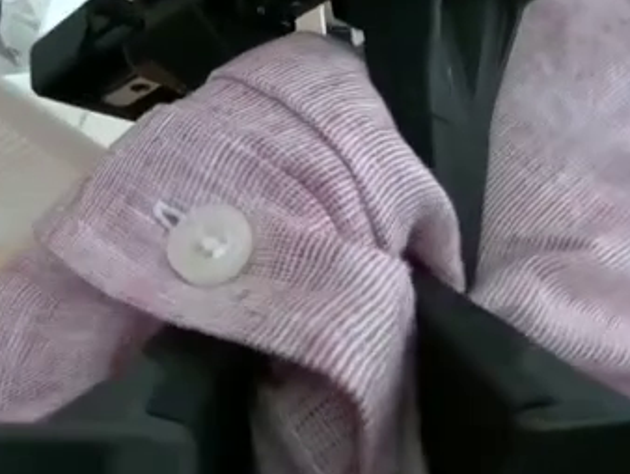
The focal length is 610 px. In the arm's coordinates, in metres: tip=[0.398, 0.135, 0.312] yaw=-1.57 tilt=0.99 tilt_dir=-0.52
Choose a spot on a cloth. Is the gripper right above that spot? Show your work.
Cloth: pixel (584, 250)
Spot straight below the gripper: (307, 298)
Gap right in the image ≈ 0.037 m
Gap up in the image ≈ 0.007 m
Image right, in the arm's axes = (cos(yaw), sin(yaw)) = (cos(-1.57), sin(-1.57)) = (0.001, -1.000)
Image up, in the arm's axes = (-sin(yaw), cos(yaw)) = (1.000, 0.001)
Move = gap right · image right + gap up · image up = 0.037 · (0.001, -1.000) + 0.007 · (1.000, 0.001) = (0.007, -0.037) m
Goal = tip + move = (0.398, 0.135) + (0.007, -0.037) = (0.405, 0.098) m
Distance to move = √(0.007² + (-0.037)²) = 0.038 m
Lined up (within 0.02 m)? 0.038 ≥ 0.02, so no
